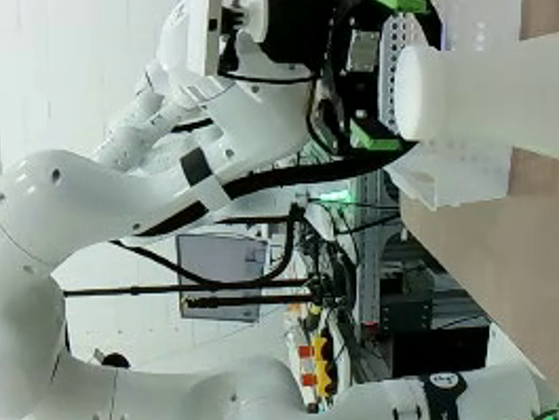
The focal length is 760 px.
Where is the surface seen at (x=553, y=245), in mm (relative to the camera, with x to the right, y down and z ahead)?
(221, 28, 591)

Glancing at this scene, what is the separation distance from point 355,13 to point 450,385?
0.539 metres

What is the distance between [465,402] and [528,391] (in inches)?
3.27

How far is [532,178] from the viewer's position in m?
0.627

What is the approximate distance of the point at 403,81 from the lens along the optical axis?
0.362 metres

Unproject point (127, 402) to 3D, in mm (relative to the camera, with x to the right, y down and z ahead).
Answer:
(-169, 210, 816)

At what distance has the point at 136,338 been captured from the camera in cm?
437.1

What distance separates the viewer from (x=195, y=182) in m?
0.699

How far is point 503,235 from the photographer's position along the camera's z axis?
2.278 ft

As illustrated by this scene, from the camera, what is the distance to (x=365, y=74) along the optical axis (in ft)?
1.802

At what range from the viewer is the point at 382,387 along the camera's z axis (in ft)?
2.973

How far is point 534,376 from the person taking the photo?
2.959 feet

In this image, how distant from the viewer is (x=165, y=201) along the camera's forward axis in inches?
27.41

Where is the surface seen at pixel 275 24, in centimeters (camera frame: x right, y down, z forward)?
(-0.4, -14.0, 56.5)
